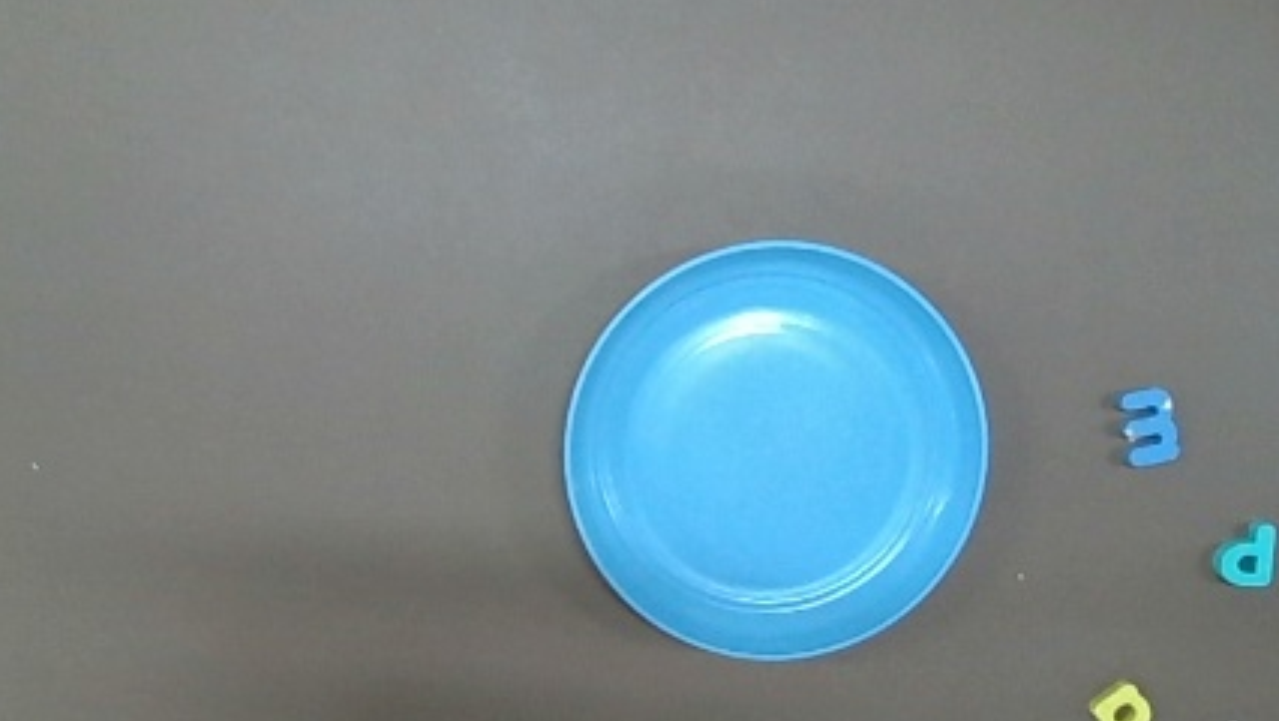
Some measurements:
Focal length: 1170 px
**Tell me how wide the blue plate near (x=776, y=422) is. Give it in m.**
Looks like 0.197 meters.

